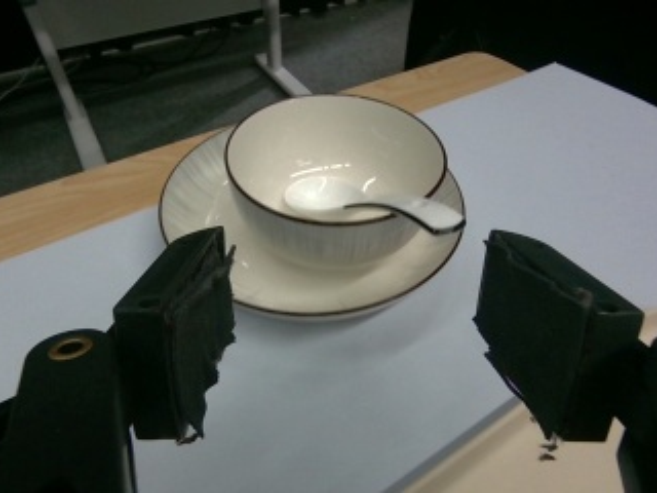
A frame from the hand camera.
Question: Looking from the camera, how much further away is the saucer at (218, 190) than the white spoon at (372, 206) in m? Return JSON.
Answer: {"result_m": 0.087}

Question: Estimate depth: the spot at pixel (265, 163). Give it in m. Return JSON.
Answer: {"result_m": 0.259}

Question: Nearer to camera: the bowl at (337, 163), or the spot at pixel (374, 44)? Return JSON.
Answer: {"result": "bowl at (337, 163)"}

Question: Estimate the distance between the camera and the spot at pixel (442, 99). Give it in m. Return JSON.
Answer: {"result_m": 0.452}

Question: I want the depth gap: how far behind the spot at pixel (134, 387) is the spot at pixel (584, 249) in m? Return JSON.
Answer: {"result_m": 0.220}

Question: How far is it from the bowl at (337, 163) over to the white spoon at (372, 206) in m? Return JSON.
Answer: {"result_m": 0.082}

Question: Figure out the depth difference between the spot at pixel (113, 95) and the closer spot at pixel (598, 103)
Give it in m. Return JSON.
Answer: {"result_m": 1.244}

Question: Give me the direct distance from the spot at pixel (265, 163) to the saucer at (218, 190). Give it in m. Return JSON.
Answer: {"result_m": 0.052}

